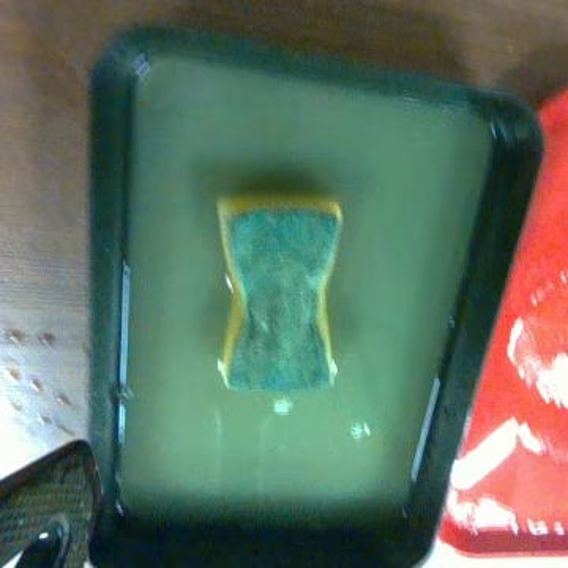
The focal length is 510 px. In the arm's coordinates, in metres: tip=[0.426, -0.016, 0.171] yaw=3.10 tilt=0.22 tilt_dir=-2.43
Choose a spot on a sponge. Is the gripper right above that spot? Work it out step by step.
Sponge: pixel (278, 231)
Going straight down, the gripper lands at: (301, 259)
Error right in the picture ≈ -0.011 m
Error up in the picture ≈ 0.014 m
Picture right, in the arm's axes = (cos(yaw), sin(yaw)) = (cos(3.10), sin(3.10)) = (-0.999, 0.042)
Picture up, in the arm's axes = (-sin(yaw), cos(yaw)) = (-0.042, -0.999)
Move = error right × picture right + error up × picture up = -0.011 × (-0.999, 0.042) + 0.014 × (-0.042, -0.999) = (0.010, -0.014) m
New position = tip + move = (0.426, -0.016) + (0.010, -0.014) = (0.436, -0.030) m
Length of the move = √(0.010² + (-0.014)²) = 0.017 m
Lined up (within 0.02 m)? 0.017 < 0.02, so yes
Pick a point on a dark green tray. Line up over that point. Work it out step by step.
Dark green tray: pixel (130, 543)
Going straight down, the gripper lands at: (301, 259)
Error right in the picture ≈ -0.101 m
Error up in the picture ≈ -0.167 m
Picture right, in the arm's axes = (cos(yaw), sin(yaw)) = (cos(3.10), sin(3.10)) = (-0.999, 0.042)
Picture up, in the arm's axes = (-sin(yaw), cos(yaw)) = (-0.042, -0.999)
Move = error right × picture right + error up × picture up = -0.101 × (-0.999, 0.042) + (-0.167) × (-0.042, -0.999) = (0.108, 0.163) m
New position = tip + move = (0.426, -0.016) + (0.108, 0.163) = (0.534, 0.147) m
Length of the move = √(0.108² + 0.163²) = 0.196 m
Lined up before the move (within 0.02 m)? 0.196 ≥ 0.02, so no
